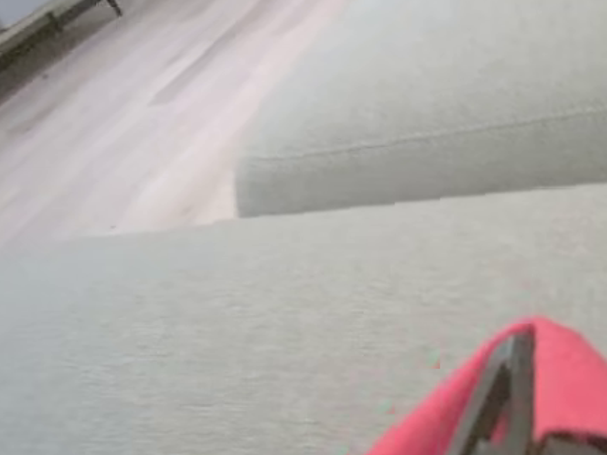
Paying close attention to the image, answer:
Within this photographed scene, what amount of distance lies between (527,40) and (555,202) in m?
0.23

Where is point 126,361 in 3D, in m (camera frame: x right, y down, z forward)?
(-0.077, 0.062, 0.350)

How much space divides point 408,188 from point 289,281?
0.20 metres

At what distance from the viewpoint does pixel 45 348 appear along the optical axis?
0.40 m

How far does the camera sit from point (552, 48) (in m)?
0.48

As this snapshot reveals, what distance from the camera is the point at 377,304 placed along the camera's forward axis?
0.975ft

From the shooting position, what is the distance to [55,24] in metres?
3.23

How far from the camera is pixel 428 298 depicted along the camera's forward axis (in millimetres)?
285

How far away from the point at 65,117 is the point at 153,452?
81.18 inches

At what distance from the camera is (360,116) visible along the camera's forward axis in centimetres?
55.0

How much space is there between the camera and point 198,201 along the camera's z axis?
4.690 feet

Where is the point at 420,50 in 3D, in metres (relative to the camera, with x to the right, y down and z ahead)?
(0.091, -0.139, 0.560)

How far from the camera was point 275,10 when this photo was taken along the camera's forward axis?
2.28 metres

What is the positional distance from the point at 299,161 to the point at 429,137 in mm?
112

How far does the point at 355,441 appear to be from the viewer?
23.6 cm

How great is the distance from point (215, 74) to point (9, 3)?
1.02m

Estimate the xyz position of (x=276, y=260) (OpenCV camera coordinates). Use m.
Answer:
(-0.012, 0.017, 0.372)
